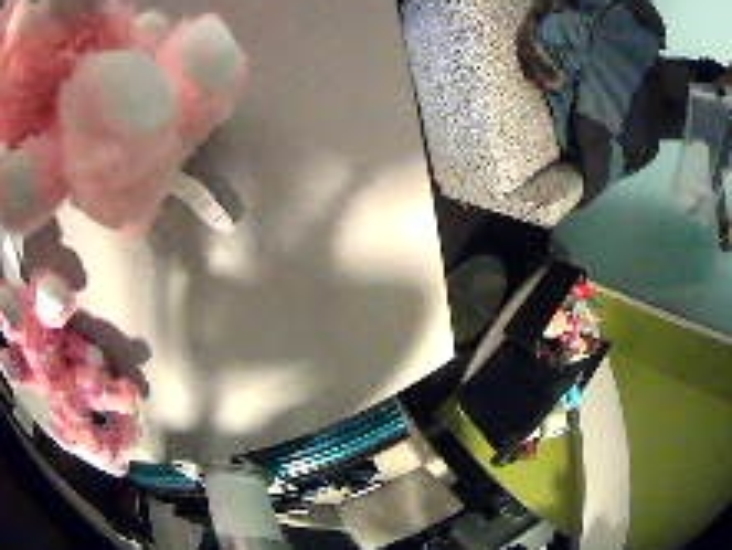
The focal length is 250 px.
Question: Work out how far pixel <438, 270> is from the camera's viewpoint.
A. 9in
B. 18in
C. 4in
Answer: A. 9in

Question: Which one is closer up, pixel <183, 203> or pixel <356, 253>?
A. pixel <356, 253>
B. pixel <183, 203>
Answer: B. pixel <183, 203>

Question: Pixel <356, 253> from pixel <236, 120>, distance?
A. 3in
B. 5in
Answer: B. 5in

